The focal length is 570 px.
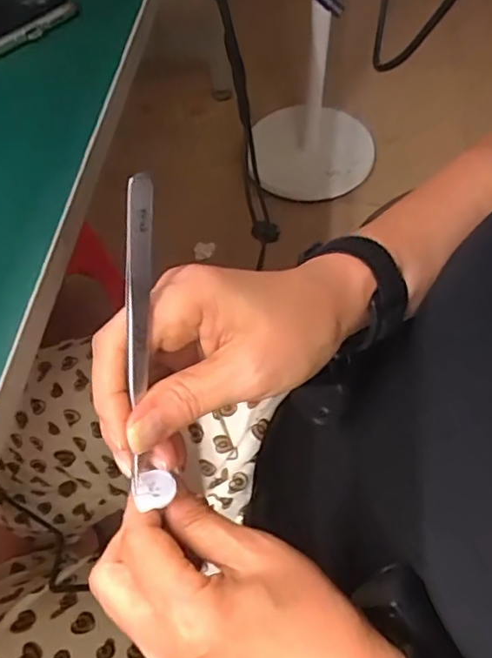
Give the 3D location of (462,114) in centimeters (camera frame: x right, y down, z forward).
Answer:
(52.1, -51.7, 140.6)

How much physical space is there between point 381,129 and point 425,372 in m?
1.204

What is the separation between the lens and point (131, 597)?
9.08 inches

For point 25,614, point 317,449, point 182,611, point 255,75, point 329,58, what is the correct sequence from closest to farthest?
1. point 182,611
2. point 317,449
3. point 25,614
4. point 329,58
5. point 255,75

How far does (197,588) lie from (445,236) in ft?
0.750

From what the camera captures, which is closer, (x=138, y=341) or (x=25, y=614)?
(x=138, y=341)

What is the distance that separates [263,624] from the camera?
8.28 inches

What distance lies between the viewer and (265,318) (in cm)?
24.2

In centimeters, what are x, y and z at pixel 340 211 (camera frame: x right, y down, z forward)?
(20.2, -25.2, 123.7)

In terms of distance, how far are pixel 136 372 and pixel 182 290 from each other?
1.51 inches

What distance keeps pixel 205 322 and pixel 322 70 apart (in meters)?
1.105

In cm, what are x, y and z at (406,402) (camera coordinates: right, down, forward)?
(8.5, 3.9, 30.2)

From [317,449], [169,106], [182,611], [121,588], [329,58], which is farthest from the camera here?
[169,106]

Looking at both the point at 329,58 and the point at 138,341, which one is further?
the point at 329,58

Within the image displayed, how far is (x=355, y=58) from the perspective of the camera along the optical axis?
123.0 cm

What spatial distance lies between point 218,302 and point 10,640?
0.338 m

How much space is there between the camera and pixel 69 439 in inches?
20.64

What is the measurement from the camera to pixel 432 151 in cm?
143.9

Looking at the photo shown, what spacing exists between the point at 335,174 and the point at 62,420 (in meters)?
0.886

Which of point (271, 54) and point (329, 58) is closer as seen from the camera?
point (329, 58)

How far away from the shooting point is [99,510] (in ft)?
2.041

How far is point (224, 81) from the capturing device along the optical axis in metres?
1.453

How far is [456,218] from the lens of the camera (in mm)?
331
